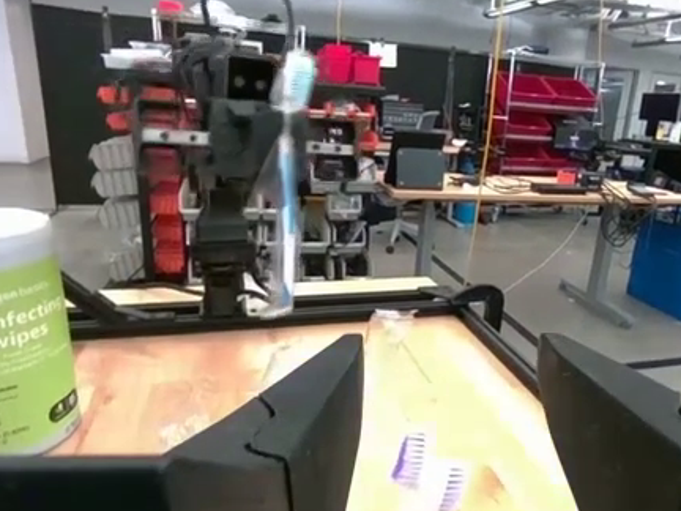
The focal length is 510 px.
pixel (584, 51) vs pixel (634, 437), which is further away pixel (584, 51)
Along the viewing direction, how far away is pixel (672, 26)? 16.9 feet
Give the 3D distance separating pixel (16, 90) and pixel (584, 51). 18.3 feet
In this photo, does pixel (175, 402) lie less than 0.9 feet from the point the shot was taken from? no
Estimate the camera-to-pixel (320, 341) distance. 2.4 feet
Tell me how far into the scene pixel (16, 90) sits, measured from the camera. 16.3 feet
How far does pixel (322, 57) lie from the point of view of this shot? 7.5 feet
